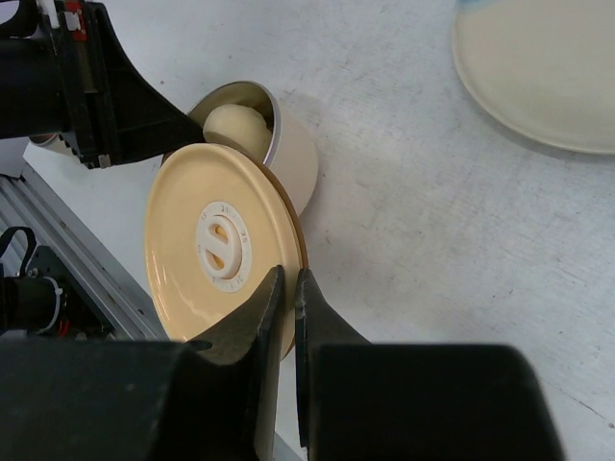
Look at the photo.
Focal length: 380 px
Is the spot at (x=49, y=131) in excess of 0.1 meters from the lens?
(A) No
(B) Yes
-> B
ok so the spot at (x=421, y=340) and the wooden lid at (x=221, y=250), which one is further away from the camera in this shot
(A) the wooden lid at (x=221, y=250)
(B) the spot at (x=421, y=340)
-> B
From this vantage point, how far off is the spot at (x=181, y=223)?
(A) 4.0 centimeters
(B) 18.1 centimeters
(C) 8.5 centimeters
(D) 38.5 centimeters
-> B
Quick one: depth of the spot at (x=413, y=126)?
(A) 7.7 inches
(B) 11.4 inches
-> B
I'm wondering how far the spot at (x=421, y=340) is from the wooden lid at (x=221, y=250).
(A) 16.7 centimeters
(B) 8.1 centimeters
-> A
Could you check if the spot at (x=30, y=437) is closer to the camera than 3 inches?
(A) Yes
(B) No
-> A
